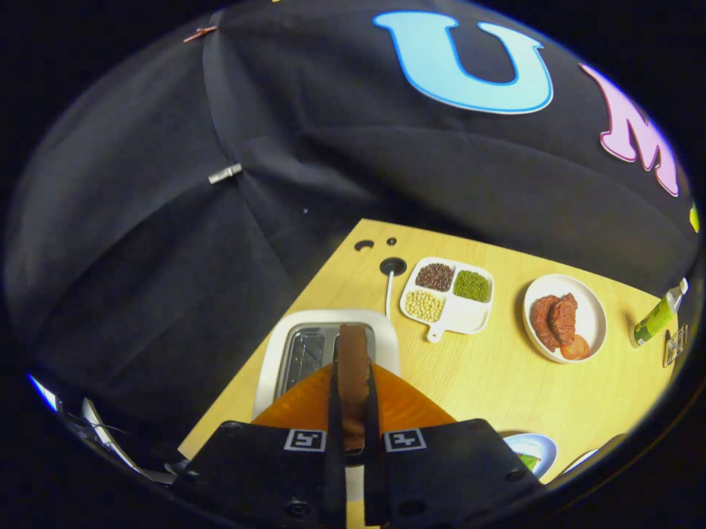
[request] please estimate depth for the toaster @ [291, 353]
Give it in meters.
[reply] Its depth is about 0.206 m.
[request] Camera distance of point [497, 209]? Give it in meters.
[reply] Looks like 0.454 m.
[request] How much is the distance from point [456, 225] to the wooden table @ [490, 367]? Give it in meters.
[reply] I'd say 0.386 m.
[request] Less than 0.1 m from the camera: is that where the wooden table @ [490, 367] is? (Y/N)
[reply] N
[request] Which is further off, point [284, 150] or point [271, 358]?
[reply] Point [284, 150] sits farther back.
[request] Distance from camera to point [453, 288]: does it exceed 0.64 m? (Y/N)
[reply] N
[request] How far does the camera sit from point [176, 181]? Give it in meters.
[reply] I'd say 0.452 m.
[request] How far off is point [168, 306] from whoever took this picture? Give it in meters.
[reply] 0.505 m from the camera.
